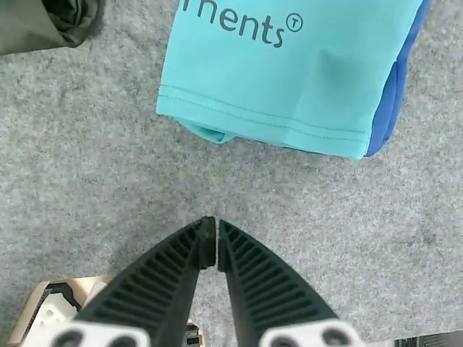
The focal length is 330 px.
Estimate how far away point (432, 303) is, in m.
0.312
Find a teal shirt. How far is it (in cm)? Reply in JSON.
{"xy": [289, 80], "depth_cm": 21.2}
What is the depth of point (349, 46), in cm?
20.8
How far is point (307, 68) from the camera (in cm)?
21.3
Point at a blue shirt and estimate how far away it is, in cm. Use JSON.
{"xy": [391, 108], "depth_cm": 23.1}
